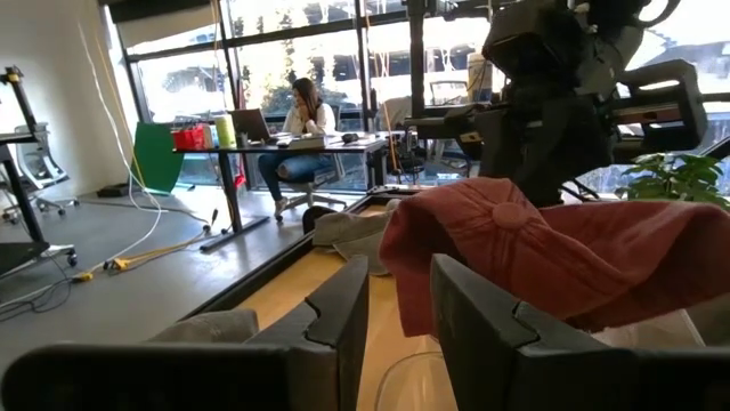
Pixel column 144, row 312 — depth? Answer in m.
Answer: 2.05
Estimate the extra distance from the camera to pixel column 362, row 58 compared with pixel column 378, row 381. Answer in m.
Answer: 3.12
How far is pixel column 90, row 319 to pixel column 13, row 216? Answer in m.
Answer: 2.50
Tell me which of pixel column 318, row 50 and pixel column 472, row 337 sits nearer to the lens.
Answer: pixel column 472, row 337
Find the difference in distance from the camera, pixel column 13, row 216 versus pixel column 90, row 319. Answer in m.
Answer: 1.52
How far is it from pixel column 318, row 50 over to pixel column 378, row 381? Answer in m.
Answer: 3.69
